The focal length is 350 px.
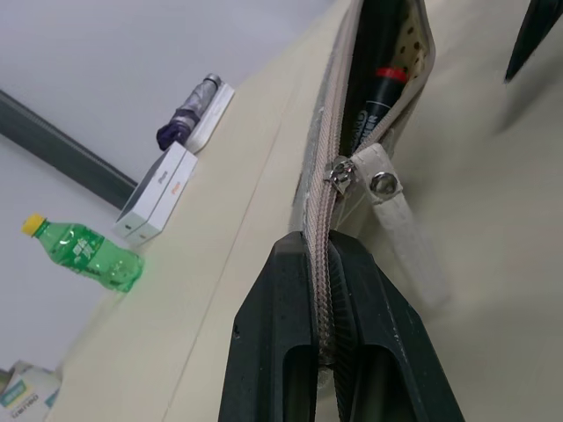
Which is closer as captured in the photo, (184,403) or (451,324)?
(451,324)

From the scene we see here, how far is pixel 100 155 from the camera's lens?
881mm

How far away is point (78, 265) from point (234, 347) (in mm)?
454

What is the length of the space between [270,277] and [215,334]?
0.679 feet

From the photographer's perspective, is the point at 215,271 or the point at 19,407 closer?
the point at 215,271

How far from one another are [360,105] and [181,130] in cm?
56.3

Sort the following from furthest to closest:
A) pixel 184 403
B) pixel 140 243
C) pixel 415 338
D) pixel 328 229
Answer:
pixel 140 243
pixel 184 403
pixel 328 229
pixel 415 338

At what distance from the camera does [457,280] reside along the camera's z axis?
140 mm

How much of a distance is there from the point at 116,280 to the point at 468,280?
0.446 m

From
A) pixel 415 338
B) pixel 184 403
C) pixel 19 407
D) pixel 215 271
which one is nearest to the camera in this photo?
pixel 415 338

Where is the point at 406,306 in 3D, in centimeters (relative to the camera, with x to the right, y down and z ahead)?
(2.4, 1.8, 6.7)

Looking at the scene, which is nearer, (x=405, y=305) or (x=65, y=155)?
(x=405, y=305)

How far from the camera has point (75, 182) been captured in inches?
34.09

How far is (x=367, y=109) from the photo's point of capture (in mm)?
126

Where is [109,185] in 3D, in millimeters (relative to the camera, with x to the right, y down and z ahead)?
(-430, -69, 863)

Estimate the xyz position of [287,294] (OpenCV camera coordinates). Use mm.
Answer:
(1, 16, 67)

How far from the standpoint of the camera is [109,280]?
46.0 centimetres

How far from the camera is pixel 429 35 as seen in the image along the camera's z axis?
133 millimetres

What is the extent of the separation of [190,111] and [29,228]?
0.350 meters

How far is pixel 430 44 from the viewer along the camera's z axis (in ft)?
0.435

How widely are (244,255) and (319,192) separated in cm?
21.4

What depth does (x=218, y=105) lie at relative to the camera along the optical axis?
28.00 inches

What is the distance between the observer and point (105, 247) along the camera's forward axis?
0.458 metres
